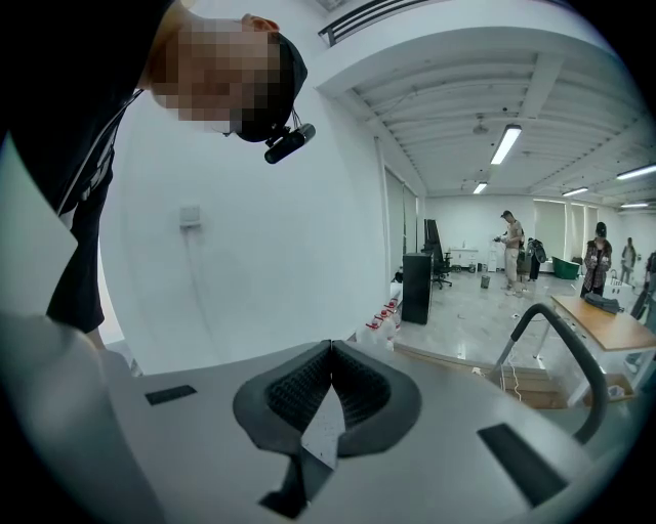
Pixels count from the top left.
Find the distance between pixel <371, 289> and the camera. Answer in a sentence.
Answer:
The camera sees pixel <371, 289> at a depth of 1731 millimeters.
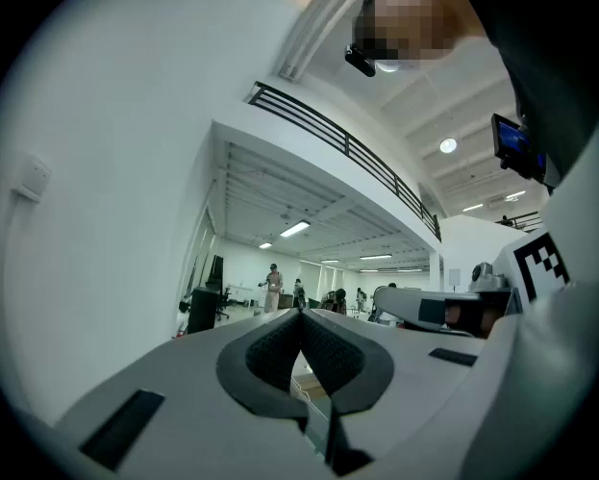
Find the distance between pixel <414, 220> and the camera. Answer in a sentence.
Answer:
The camera sees pixel <414, 220> at a depth of 2521 millimeters.
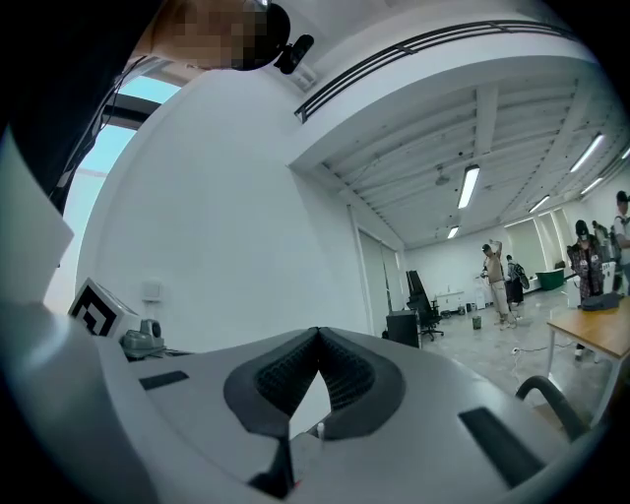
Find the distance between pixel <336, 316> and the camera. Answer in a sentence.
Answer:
The camera sees pixel <336, 316> at a depth of 1303 millimeters.
